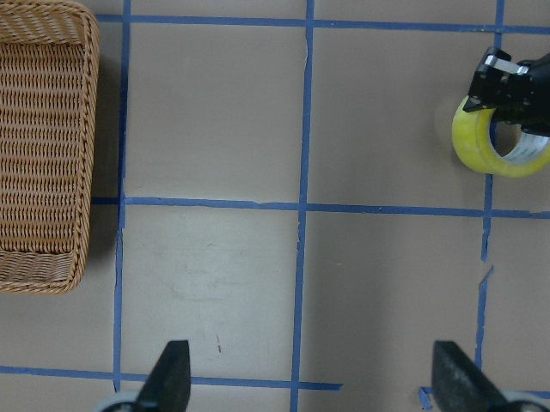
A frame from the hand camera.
- sideways and vertical correction to aim the gripper at the tape located at x=528, y=158, in centimetres? Format: JSON Positive means left and up.
- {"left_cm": -27.9, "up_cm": 8.0}
- Measured only along the gripper's pointing direction, how far away from the fingertips is the tape located at x=528, y=158, in centimetres? Format: JSON
- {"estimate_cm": 31.9}
